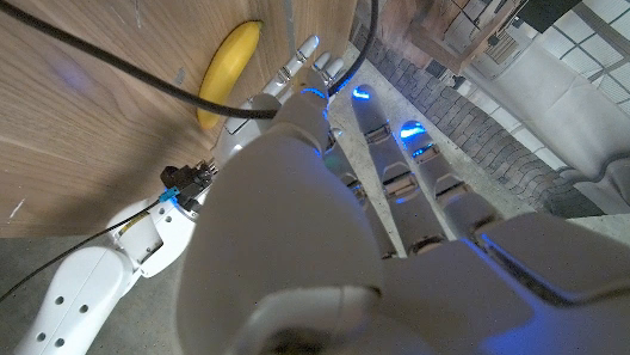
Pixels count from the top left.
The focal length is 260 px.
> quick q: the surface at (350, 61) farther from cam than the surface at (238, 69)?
Yes
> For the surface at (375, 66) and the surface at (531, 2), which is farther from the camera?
surface at (375, 66)
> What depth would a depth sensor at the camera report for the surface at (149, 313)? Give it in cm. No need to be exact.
76
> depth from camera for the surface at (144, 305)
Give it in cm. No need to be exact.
76
